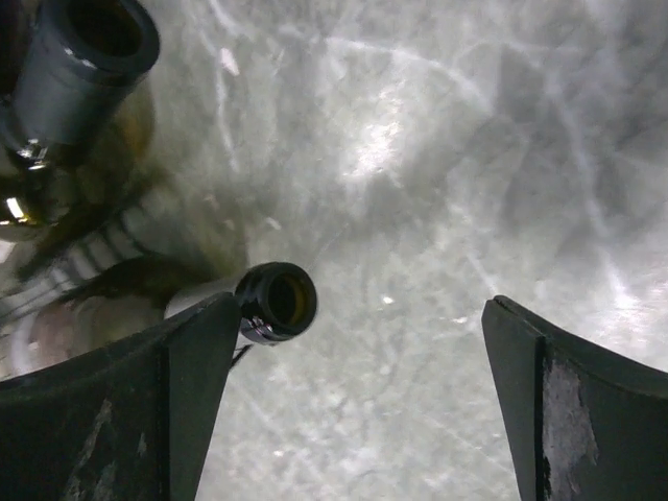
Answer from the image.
Of point column 60, row 197 and point column 191, row 439, the one nearer the lens is point column 191, row 439.
Of point column 360, row 134 and point column 349, row 471, the one nearer the lens is point column 360, row 134.
Of point column 325, row 49 and point column 190, row 249, the one nearer the lens is point column 325, row 49.
A string stretched from point column 60, row 197 to point column 191, row 439 would measure 133 mm.
Between point column 606, row 207 and point column 325, row 49, the distance is 110 mm.
Measured from the camera, point column 606, row 207 is 134 mm away.
